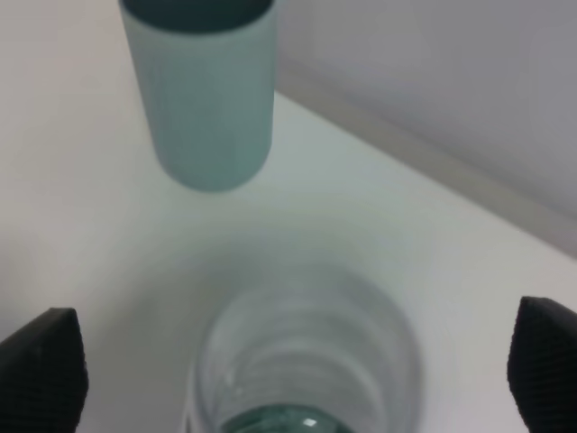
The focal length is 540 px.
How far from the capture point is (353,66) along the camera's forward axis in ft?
1.10

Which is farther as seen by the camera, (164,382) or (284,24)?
(284,24)

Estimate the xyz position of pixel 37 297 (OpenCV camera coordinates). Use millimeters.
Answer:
(-115, 36, 253)

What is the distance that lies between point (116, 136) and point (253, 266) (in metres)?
0.12

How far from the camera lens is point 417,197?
1.003 feet

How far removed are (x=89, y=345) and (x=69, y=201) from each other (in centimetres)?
8.7

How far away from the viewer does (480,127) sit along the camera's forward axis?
30.8 cm

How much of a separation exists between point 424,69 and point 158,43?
0.15 m

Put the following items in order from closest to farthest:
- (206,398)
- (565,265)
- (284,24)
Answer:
(206,398)
(565,265)
(284,24)

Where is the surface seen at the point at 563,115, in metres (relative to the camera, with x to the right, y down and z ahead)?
(0.139, -0.052, 0.276)

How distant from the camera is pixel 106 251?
0.27 m

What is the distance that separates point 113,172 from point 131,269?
2.67 inches

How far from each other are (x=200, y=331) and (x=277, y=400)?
0.153 ft

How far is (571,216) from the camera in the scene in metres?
0.30

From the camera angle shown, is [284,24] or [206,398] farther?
[284,24]

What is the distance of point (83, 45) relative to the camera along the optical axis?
382 millimetres

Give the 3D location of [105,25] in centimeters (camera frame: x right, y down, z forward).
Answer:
(-13.1, -14.1, 39.9)

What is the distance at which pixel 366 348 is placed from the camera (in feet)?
0.80

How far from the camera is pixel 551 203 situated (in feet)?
1.01

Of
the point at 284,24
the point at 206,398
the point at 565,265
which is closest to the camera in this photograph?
the point at 206,398

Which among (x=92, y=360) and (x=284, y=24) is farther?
(x=284, y=24)

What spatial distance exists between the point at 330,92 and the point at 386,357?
18.7 cm

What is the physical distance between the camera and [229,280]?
26.3cm
